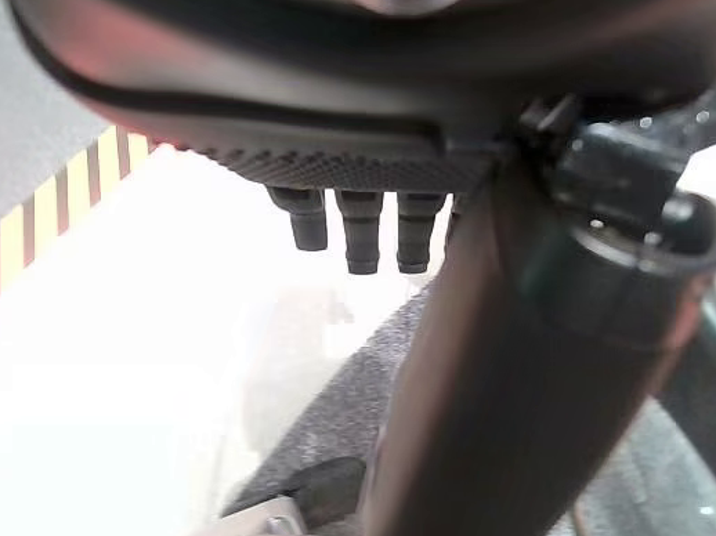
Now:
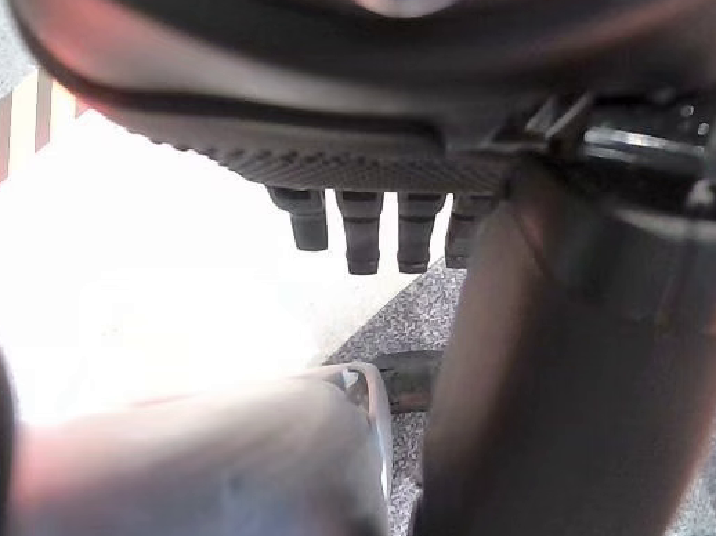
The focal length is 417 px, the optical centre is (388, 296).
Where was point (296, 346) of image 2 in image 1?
[212, 484]
